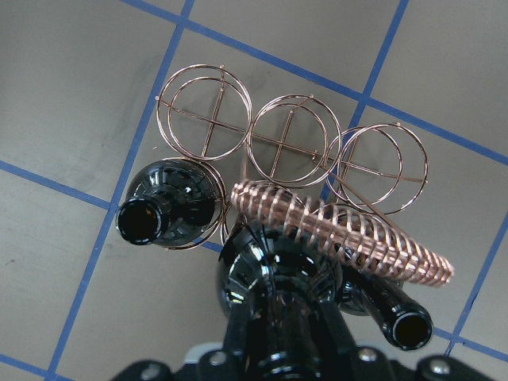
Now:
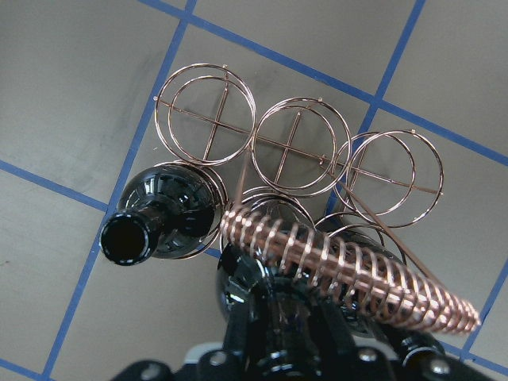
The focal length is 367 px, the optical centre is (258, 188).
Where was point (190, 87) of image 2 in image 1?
[189, 88]
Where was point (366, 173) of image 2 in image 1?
[356, 167]
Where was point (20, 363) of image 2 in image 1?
[26, 360]
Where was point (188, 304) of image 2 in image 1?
[189, 297]
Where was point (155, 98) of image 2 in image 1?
[156, 98]
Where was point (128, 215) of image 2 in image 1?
[142, 199]
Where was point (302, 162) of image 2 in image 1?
[296, 157]
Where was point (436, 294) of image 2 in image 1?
[416, 250]
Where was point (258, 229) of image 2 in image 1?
[263, 198]
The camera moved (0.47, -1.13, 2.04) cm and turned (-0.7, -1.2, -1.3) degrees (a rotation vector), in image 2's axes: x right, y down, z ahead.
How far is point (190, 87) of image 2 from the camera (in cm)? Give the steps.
In image 1: (189, 88)
Lens distortion: small
Without the rotation = (189, 88) rotated by (0.7, 1.2, 1.3) degrees = (199, 82)
Shift in x = 199 - 190 = 9 px, too small to triangulate
Estimated depth ≈ 42.0 cm
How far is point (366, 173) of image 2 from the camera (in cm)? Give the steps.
In image 1: (356, 167)
Lens distortion: small
Without the rotation = (356, 167) rotated by (0.7, 1.2, 1.3) degrees = (365, 165)
Shift in y = 165 - 173 = -8 px, too small to triangulate
Estimated depth ≈ 43.3 cm
